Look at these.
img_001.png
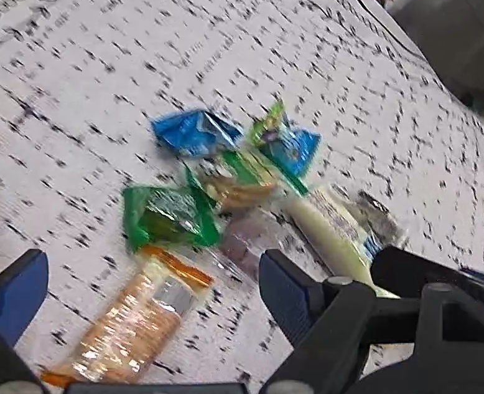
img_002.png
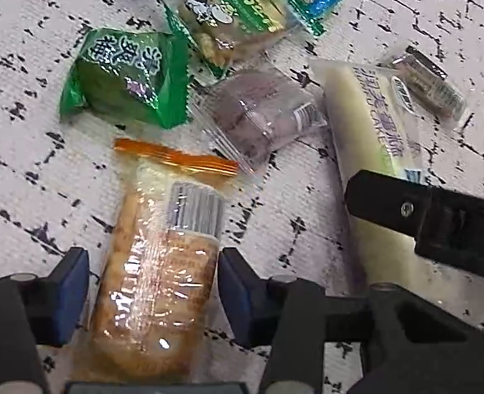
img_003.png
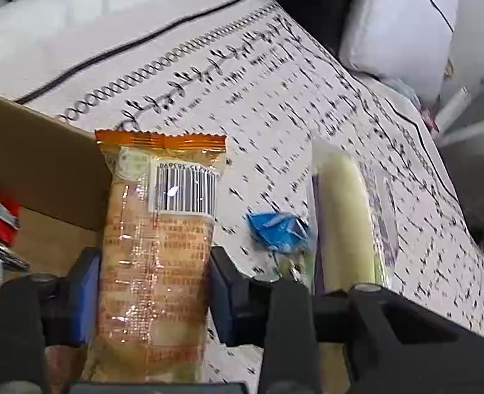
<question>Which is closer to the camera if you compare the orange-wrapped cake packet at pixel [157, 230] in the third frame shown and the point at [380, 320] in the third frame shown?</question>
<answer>That's the point at [380, 320] in the third frame shown.</answer>
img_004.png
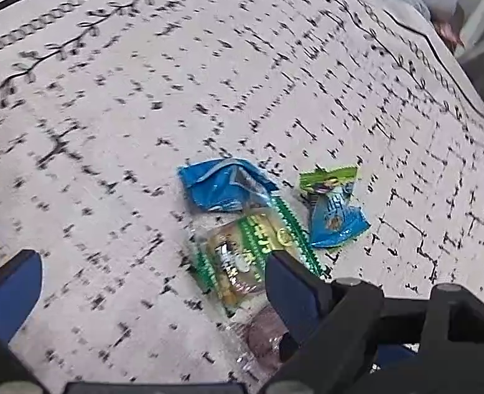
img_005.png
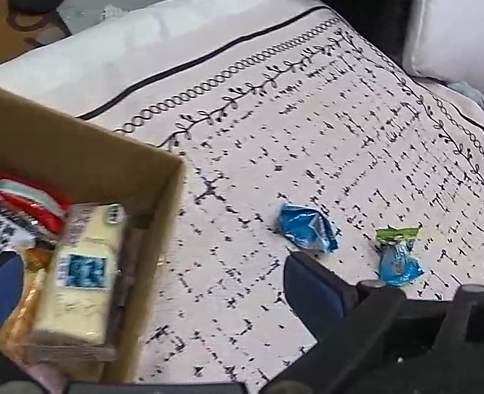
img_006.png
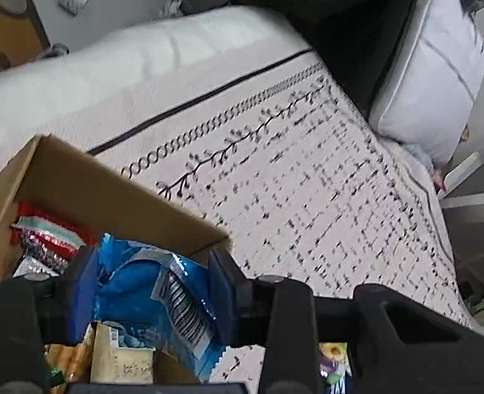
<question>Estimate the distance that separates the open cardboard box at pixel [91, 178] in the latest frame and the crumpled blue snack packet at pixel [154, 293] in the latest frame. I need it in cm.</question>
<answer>Close to 17.8 cm.</answer>
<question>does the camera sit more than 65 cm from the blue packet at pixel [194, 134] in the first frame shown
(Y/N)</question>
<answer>N</answer>
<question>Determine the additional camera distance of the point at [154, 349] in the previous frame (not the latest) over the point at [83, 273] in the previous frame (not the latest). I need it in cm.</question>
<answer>Roughly 4.2 cm.</answer>
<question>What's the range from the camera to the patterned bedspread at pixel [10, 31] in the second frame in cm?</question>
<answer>It's 18.5 cm away.</answer>
